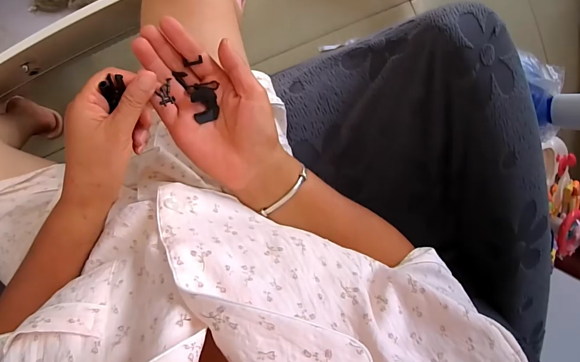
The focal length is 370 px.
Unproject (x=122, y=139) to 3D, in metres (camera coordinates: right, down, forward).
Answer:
(-0.128, -0.030, 0.258)

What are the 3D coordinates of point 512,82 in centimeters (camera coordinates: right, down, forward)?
(30.6, -10.9, 41.1)

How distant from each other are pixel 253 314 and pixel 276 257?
7.9cm

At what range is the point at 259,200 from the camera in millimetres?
330

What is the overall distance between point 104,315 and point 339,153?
0.41 m

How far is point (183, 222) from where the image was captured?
10.74 inches

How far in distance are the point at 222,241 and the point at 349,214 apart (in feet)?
0.47

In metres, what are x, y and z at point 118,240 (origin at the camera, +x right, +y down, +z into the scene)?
(-0.141, 0.055, 0.282)

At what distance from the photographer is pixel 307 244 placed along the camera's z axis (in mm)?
274

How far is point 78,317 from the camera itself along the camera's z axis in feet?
0.63

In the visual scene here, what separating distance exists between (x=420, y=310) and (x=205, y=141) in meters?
0.22

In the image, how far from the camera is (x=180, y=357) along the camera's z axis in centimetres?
15.4

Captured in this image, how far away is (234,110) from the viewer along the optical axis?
0.31 meters

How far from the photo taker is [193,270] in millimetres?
221

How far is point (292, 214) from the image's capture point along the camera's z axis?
335 millimetres

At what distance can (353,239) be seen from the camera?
0.35 meters
